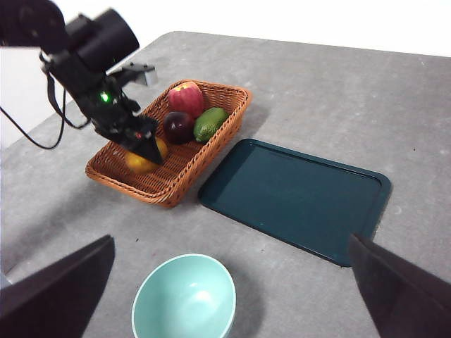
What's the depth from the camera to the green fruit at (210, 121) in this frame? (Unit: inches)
22.3 inches

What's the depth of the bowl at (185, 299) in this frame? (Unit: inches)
16.0 inches

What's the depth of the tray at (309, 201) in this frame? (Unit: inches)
18.7 inches

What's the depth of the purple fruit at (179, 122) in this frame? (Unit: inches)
22.6 inches

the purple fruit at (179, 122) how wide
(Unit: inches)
2.1 inches

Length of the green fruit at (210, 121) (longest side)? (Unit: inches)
2.8 inches

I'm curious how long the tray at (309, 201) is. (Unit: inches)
10.5 inches

